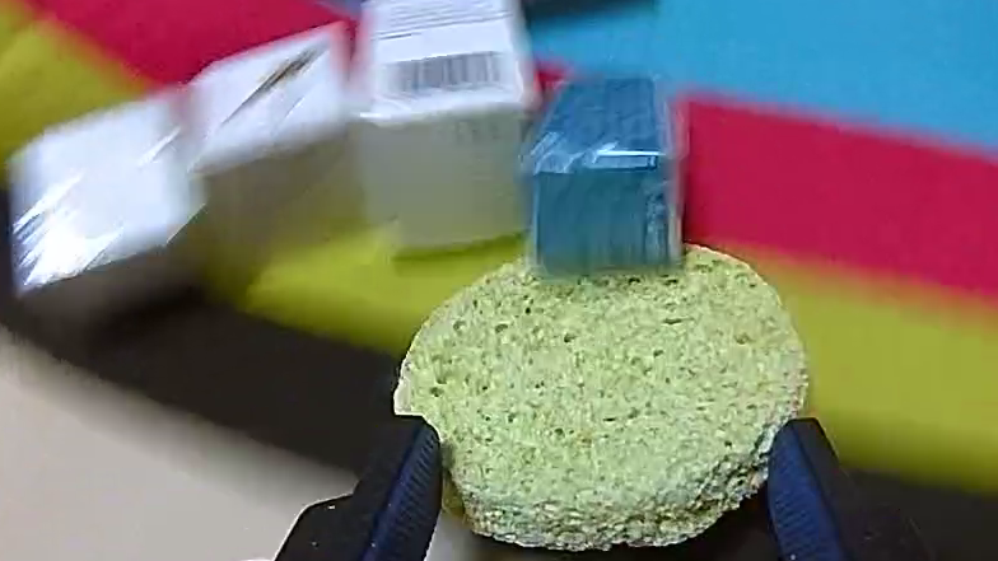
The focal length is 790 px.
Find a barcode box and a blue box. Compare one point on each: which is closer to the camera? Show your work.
Barcode box: pixel (441, 62), depth ~ 17.2 cm
Blue box: pixel (597, 167), depth ~ 14.1 cm
Depths: 14.1 < 17.2
Closer to the camera: blue box
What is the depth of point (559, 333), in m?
0.147
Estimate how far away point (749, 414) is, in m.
0.132
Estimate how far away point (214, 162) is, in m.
0.160
